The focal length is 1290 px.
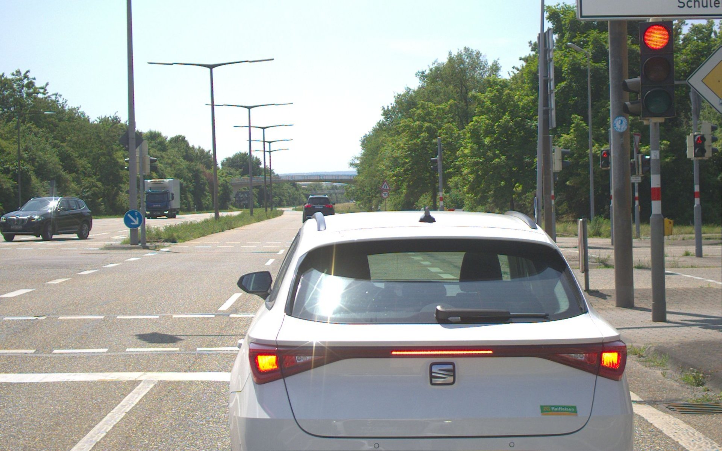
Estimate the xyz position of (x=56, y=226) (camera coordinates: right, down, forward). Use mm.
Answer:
(-11412, 221, 48659)

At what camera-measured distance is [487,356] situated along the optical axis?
4799mm

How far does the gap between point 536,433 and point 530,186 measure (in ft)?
208

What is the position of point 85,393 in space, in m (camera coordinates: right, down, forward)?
(-2.12, 1.33, 9.98)

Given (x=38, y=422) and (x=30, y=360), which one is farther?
(x=30, y=360)

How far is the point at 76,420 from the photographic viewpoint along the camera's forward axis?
28.8 ft

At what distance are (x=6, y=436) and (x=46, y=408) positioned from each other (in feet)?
3.11

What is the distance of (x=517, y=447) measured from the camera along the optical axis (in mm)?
4724

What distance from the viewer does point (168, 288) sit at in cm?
2162

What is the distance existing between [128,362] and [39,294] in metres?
8.93

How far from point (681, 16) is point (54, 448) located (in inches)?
459

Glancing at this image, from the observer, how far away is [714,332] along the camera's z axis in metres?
14.2

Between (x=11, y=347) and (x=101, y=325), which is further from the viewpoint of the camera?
(x=101, y=325)

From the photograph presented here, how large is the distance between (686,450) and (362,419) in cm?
347

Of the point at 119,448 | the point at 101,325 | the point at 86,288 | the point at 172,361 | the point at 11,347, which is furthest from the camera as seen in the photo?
the point at 86,288

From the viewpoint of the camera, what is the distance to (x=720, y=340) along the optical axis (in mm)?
13172

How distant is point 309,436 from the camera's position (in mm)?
4752

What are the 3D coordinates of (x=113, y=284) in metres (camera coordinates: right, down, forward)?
(-4.32, 1.11, 22.73)

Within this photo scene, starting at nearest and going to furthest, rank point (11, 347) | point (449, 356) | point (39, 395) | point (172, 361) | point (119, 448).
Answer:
point (449, 356) → point (119, 448) → point (39, 395) → point (172, 361) → point (11, 347)

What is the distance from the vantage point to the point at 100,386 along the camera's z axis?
408 inches

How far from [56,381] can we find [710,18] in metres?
10.3

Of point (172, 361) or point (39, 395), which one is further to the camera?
point (172, 361)

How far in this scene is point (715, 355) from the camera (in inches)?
451
